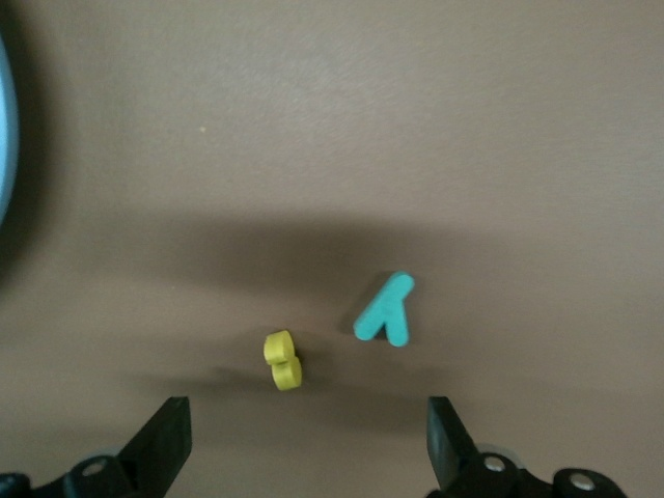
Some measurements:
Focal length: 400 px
Operator: From the camera, how far is the spot at (389,482) (metres)?
Robot: 0.197 m.
Operator: Estimate depth: the spot at (633,465). Report lengths in metres.
Robot: 0.202 m.
Operator: How much distance lies between the spot at (389,482) and the spot at (633,465), point to point (metres)?
Robot: 0.124 m.
Operator: Range to the spot at (216,74) (metres)?
Robot: 0.156 m.
